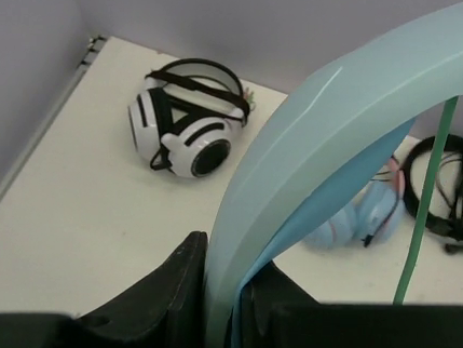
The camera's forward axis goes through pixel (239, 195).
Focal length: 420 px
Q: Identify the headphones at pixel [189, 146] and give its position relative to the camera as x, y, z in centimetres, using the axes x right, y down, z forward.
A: -6.3, -6.1, 53.1
